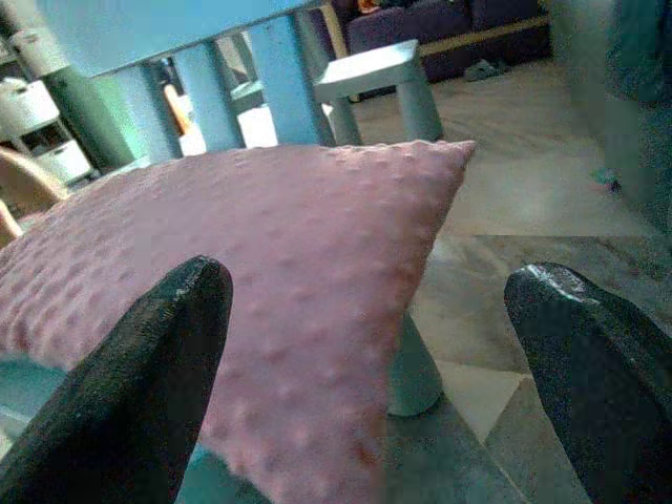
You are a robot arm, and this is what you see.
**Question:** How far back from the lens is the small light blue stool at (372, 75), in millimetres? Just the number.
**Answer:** 938

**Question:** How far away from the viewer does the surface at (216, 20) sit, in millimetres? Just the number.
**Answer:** 354

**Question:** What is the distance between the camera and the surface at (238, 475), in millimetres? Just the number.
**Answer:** 175

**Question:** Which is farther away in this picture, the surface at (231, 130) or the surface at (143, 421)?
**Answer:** surface at (231, 130)

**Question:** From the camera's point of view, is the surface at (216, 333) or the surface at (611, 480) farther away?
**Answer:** surface at (216, 333)

